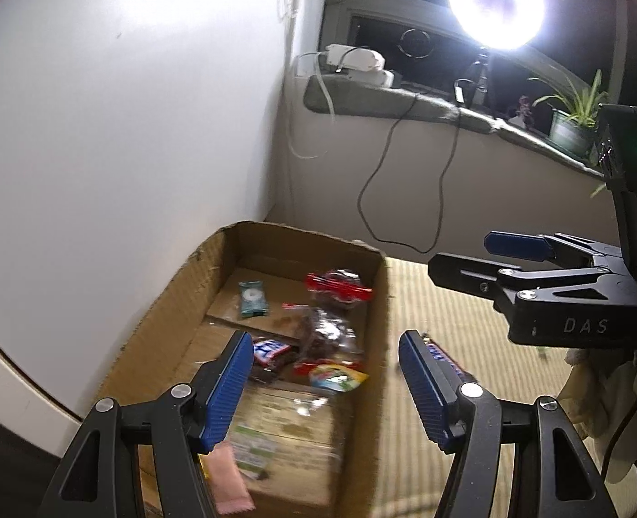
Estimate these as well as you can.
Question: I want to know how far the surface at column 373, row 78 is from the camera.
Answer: 0.489 meters

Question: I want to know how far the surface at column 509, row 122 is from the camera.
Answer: 0.893 meters

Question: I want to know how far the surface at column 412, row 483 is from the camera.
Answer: 0.151 meters

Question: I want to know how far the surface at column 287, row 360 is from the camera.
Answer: 0.199 meters

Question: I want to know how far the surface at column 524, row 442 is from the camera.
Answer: 0.051 meters

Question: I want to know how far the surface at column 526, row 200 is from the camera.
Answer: 0.551 meters

